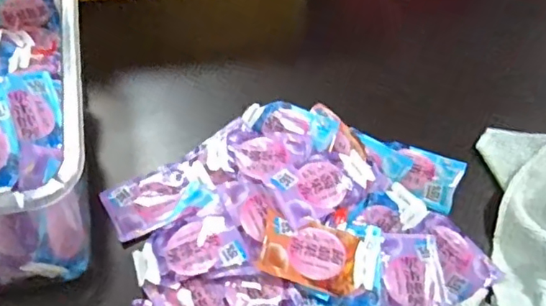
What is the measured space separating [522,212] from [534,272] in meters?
0.045

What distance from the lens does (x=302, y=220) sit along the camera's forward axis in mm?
381

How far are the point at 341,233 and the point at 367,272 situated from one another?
0.032 metres

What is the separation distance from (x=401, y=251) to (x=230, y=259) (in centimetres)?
12.2

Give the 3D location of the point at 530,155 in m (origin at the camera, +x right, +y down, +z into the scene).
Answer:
(0.207, 0.002, 0.443)

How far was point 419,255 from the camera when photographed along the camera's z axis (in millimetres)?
386

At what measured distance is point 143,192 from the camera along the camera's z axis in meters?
0.403

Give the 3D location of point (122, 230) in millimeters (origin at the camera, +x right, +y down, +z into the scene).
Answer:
(-108, 56, 384)

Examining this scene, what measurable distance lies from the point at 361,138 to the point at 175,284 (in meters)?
0.189

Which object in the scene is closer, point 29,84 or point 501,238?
point 29,84

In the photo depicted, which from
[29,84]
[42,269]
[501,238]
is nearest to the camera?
[42,269]

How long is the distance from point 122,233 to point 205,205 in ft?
0.204

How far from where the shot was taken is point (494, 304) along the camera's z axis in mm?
365

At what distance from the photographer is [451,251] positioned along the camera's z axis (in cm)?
39.2

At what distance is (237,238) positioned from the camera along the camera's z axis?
37.3cm

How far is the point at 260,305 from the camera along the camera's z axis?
35.1 cm

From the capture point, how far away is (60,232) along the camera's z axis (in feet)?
1.067

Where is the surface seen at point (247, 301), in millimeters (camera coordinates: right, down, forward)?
(-17, 97, 353)

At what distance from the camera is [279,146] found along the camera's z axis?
41.6cm

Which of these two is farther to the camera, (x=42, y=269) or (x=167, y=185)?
(x=167, y=185)

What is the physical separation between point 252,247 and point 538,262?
0.200 metres

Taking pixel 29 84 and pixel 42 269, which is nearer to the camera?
pixel 42 269

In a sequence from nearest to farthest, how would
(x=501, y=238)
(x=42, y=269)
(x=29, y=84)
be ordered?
(x=42, y=269)
(x=29, y=84)
(x=501, y=238)
